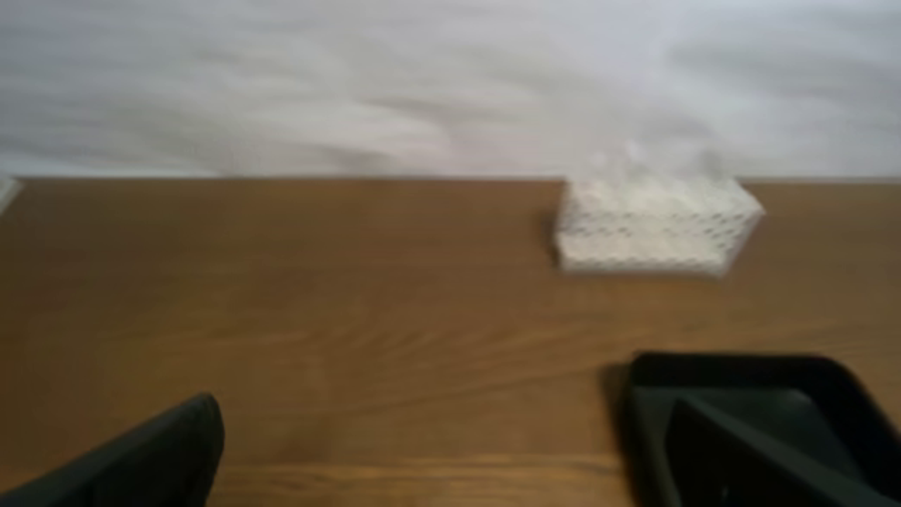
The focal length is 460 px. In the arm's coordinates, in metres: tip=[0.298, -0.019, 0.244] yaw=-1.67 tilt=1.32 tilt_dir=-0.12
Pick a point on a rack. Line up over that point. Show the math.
Rack: pixel (656, 224)
Spot straight below the gripper: below the image
Error right in the image ~ 0.201 m
Error up in the image ~ 0.321 m
Image right, in the arm's axes = (cos(yaw), sin(yaw)) = (cos(-1.67), sin(-1.67)) = (-0.099, -0.995)
Image up, in the arm's axes = (-sin(yaw), cos(yaw)) = (0.995, -0.099)
Move = error right * image right + error up * image up = 0.201 * (-0.099, -0.995) + 0.321 * (0.995, -0.099) = (0.299, -0.232) m
New position = tip + move = (0.298, -0.019) + (0.299, -0.232) = (0.597, -0.251) m
Length of the move = sqrt(0.299**2 + (-0.232)**2) = 0.378 m
Lined up before moving (within 0.02 m)? 0.378 >= 0.02, so no
